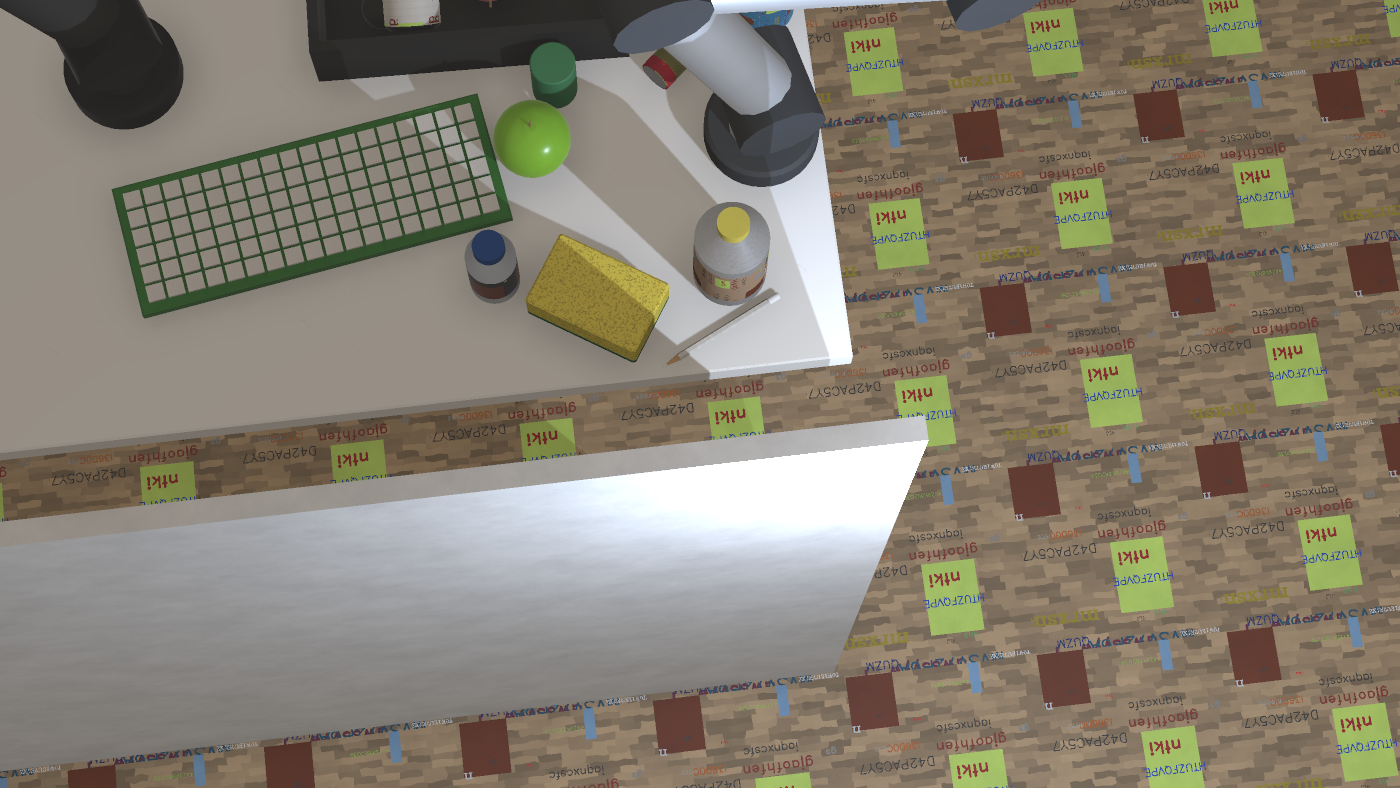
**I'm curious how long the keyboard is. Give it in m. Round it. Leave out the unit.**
0.4

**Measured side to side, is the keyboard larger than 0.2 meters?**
No

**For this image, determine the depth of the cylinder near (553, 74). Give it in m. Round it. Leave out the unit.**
2.5

